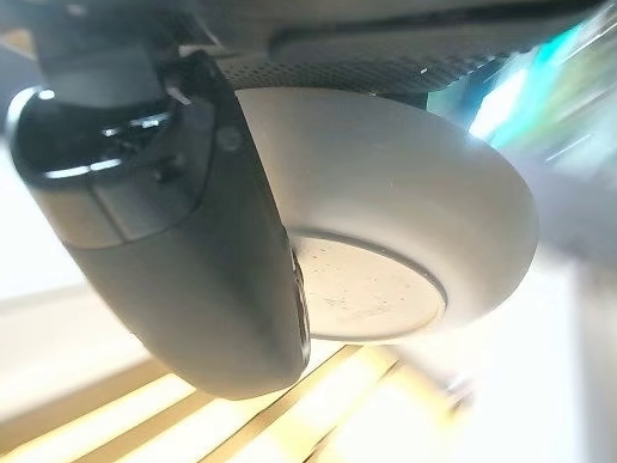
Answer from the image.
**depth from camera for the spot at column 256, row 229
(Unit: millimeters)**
61 mm

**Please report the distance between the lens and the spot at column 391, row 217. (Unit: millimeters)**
92 mm

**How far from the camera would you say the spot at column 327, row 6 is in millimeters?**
53 mm

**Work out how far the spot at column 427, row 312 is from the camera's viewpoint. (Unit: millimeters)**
118 mm

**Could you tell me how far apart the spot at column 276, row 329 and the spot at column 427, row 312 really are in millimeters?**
63 mm

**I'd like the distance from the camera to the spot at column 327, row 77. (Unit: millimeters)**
74 mm

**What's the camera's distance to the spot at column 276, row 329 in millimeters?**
74 mm

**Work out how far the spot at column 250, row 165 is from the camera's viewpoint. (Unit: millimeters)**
56 mm

